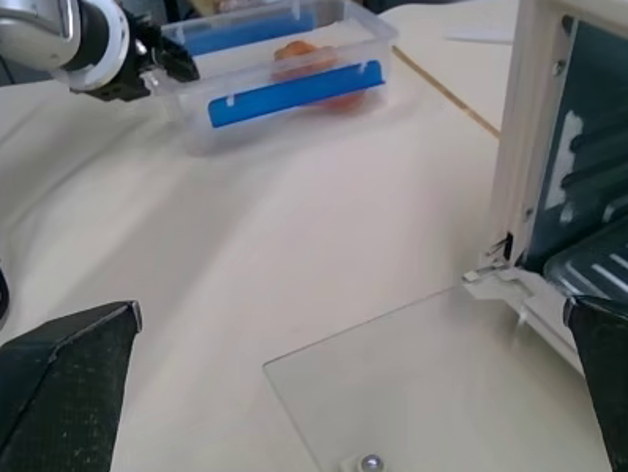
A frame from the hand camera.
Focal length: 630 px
Distance of the point at (x=322, y=93) from the lens? Round it. Don't use digits.
nineteen inches
Estimate the distance that separates the point at (x=322, y=93) and the point at (x=40, y=229). Round it. Don't use digits.
nine inches
Tell me how far into the scene the point at (x=235, y=357) sits, measured from the camera. Round it. Don't use digits.
thirteen inches
How much more depth does the point at (x=40, y=229) have than the point at (x=592, y=288)? Round it. Don't use digits.
five inches
Depth of the point at (x=26, y=261) from the viewer? Round it. Don't use digits.
sixteen inches
How much distance lies between the point at (x=609, y=122) and the point at (x=488, y=392), point to point? Round it. Don't use digits.
six inches
